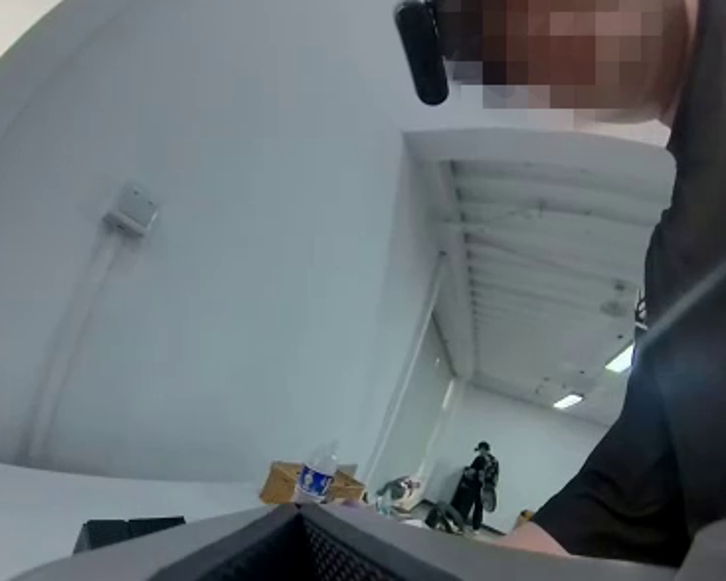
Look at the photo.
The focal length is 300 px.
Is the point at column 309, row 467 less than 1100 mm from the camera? Yep
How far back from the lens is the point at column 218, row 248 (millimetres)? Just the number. 671
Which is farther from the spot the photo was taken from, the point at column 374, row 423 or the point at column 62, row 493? point at column 374, row 423
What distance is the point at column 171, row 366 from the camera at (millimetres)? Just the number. 565
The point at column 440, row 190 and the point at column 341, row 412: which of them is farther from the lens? point at column 440, row 190
